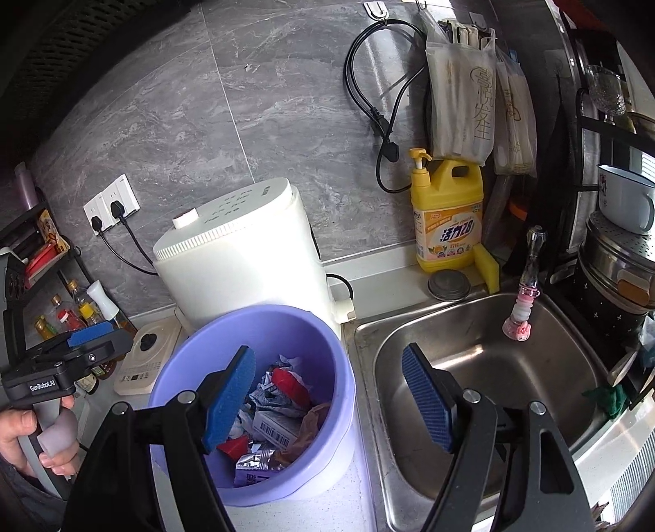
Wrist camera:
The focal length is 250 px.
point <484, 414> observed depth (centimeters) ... 6.0
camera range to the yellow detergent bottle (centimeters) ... 39.0
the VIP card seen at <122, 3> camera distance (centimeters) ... Can't see any VIP card
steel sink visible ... Yes
